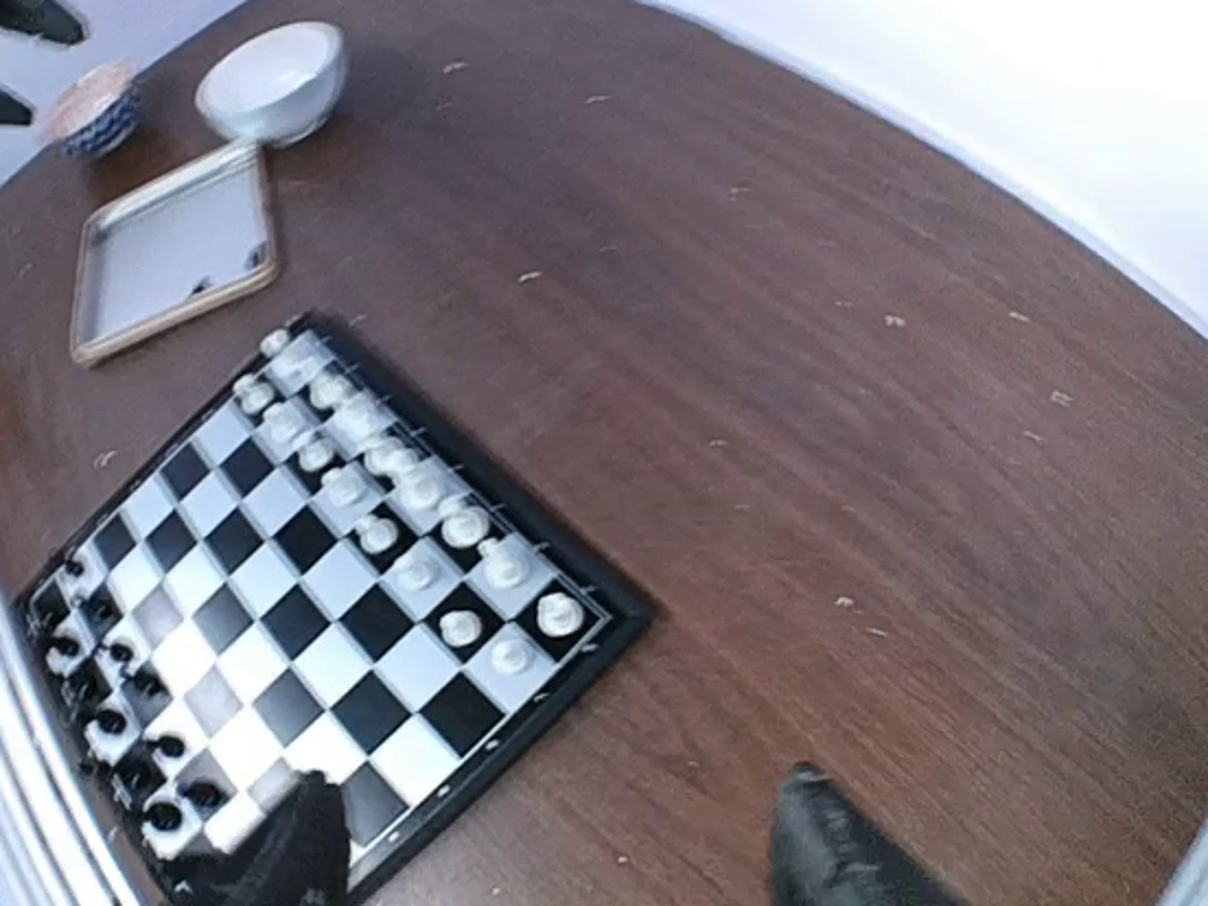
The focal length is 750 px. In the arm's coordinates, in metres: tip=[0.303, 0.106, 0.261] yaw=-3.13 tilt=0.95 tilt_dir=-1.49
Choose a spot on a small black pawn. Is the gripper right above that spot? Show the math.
Small black pawn: at (163, 815)
Spot straight below the gripper: (612, 807)
Error right in the image ≈ -0.227 m
Error up in the image ≈ -0.020 m
Image right, in the arm's axes = (cos(yaw), sin(yaw)) = (cos(-3.13), sin(-3.13)) = (-1.000, -0.012)
Image up, in the arm's axes = (-sin(yaw), cos(yaw)) = (0.012, -1.000)
Move = error right × image right + error up × image up = -0.227 × (-1.000, -0.012) + (-0.020) × (0.012, -1.000) = (0.227, 0.023) m
New position = tip + move = (0.303, 0.106) + (0.227, 0.023) = (0.530, 0.129) m
Distance to move = √(0.227² + 0.023²) = 0.228 m
Lined up (within 0.02 m)? 0.228 ≥ 0.02, so no
